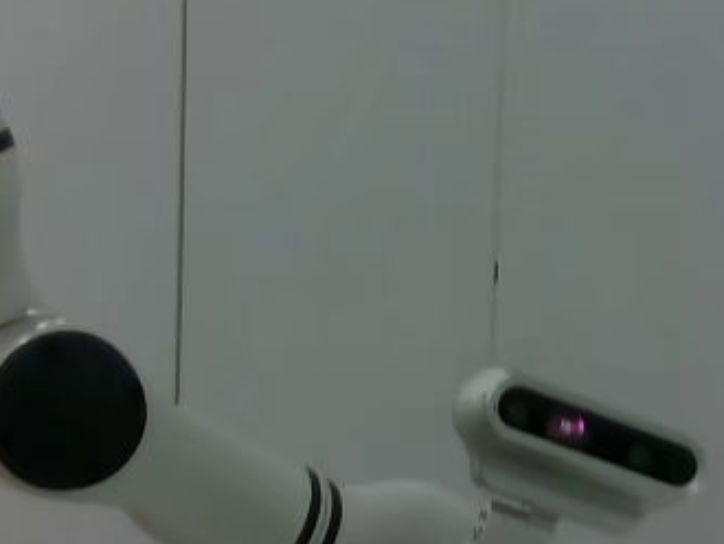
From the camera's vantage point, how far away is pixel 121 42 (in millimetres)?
1488

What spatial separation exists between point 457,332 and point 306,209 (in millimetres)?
212

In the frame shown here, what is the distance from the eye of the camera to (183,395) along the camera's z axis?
4.826 feet

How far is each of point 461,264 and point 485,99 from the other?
17.6 cm

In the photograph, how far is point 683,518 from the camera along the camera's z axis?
4.510 ft

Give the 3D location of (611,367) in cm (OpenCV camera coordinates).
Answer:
(26.3, 10.1, 139.0)

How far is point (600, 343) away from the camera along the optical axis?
1.39m

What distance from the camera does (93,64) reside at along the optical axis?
1.49m

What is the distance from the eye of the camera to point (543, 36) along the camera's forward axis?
1410 millimetres

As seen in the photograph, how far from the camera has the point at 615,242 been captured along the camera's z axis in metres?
1.39

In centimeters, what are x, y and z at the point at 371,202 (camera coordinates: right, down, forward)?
(1.1, -7.5, 143.9)

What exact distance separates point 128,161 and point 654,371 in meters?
0.62

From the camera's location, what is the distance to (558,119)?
1406 millimetres

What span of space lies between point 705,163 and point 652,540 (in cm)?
40.0

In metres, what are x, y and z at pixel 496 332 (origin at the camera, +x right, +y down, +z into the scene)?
(0.144, 0.064, 1.412)

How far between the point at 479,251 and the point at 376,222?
11.6 cm

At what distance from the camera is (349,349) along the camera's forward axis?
1.44 meters

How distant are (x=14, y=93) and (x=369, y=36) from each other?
40.2 cm
